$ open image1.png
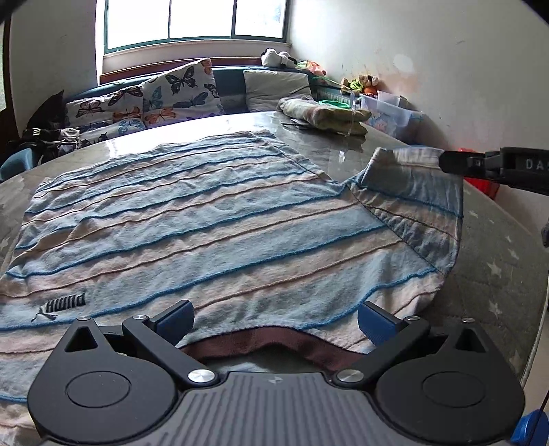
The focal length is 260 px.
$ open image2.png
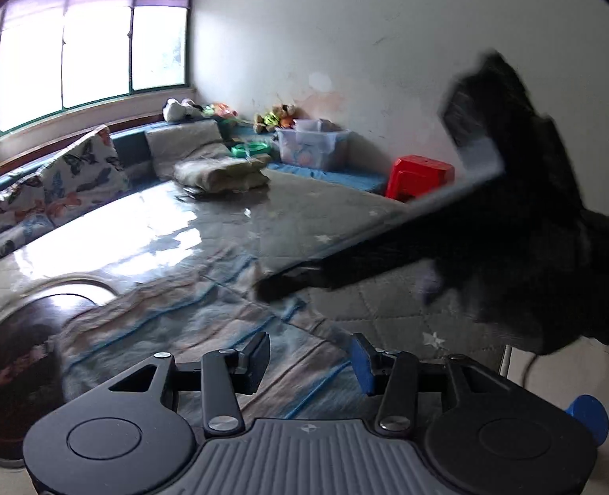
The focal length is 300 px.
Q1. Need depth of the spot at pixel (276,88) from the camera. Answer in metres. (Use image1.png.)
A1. About 1.803 m.

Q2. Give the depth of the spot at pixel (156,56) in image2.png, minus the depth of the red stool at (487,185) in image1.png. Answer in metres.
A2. 1.248 m.

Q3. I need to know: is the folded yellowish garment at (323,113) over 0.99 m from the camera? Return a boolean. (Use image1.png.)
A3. False

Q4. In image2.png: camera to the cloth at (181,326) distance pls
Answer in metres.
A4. About 0.203 m.

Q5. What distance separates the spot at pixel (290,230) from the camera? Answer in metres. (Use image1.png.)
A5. About 0.234 m.

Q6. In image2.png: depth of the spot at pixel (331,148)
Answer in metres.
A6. About 1.714 m.

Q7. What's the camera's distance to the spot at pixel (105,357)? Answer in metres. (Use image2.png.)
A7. About 0.170 m.

